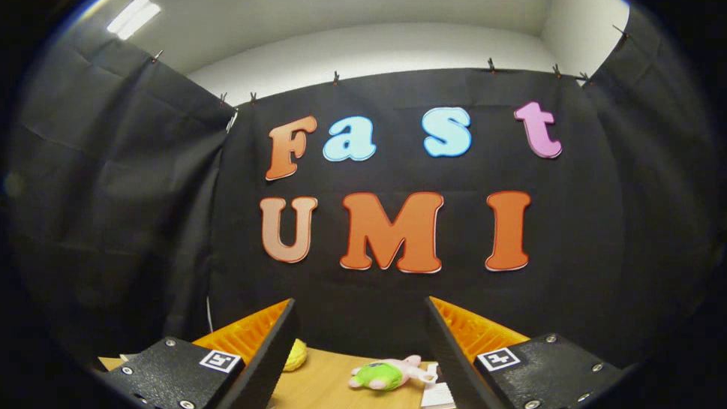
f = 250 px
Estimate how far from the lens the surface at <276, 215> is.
104.1 cm
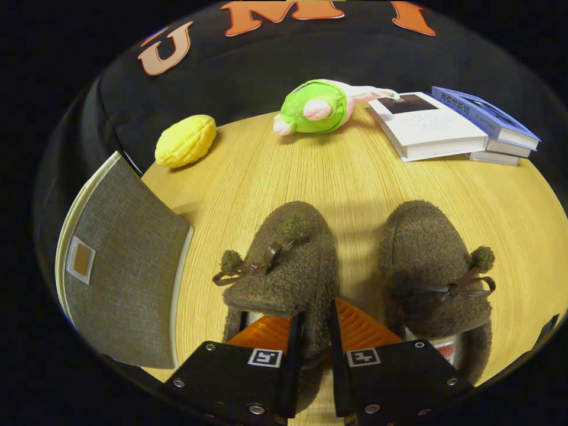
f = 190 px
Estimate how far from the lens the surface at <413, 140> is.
21.9 cm
